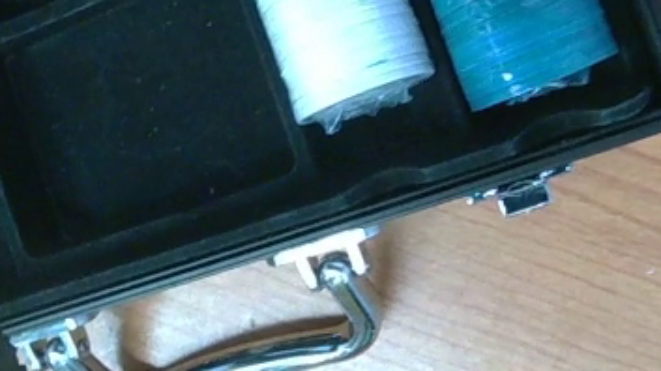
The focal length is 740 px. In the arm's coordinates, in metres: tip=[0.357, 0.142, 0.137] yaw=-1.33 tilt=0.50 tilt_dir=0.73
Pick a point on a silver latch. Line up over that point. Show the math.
Silver latch: at (523, 195)
Going straight down, the gripper lands at: (436, 208)
Error right in the image ≈ 0.021 m
Error up in the image ≈ 0.003 m
Image right, in the arm's axes = (cos(yaw), sin(yaw)) = (cos(-1.33), sin(-1.33)) = (0.238, -0.971)
Image up, in the arm's axes = (-sin(yaw), cos(yaw)) = (0.971, 0.238)
Move = error right · image right + error up · image up = 0.021 · (0.238, -0.971) + 0.003 · (0.971, 0.238) = (0.008, -0.020) m
Target = tip + move = (0.357, 0.142) + (0.008, -0.020) = (0.365, 0.122) m
Length of the move = √(0.008² + (-0.020)²) = 0.022 m
Lined up to begin with (within 0.02 m)? 0.022 ≥ 0.02, so no
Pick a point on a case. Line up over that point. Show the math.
Case: at (44, 126)
Going straight down, the gripper lands at: (436, 208)
Error right in the image ≈ -0.135 m
Error up in the image ≈ 0.015 m
Image right, in the arm's axes = (cos(yaw), sin(yaw)) = (cos(-1.33), sin(-1.33)) = (0.238, -0.971)
Image up, in the arm's axes = (-sin(yaw), cos(yaw)) = (0.971, 0.238)
Move = error right · image right + error up · image up = -0.135 · (0.238, -0.971) + 0.015 · (0.971, 0.238) = (-0.018, 0.135) m
Target = tip + move = (0.357, 0.142) + (-0.018, 0.135) = (0.339, 0.277) m
Length of the move = √((-0.018)² + 0.135²) = 0.136 m
Lined up to begin with (within 0.02 m)? 0.136 ≥ 0.02, so no
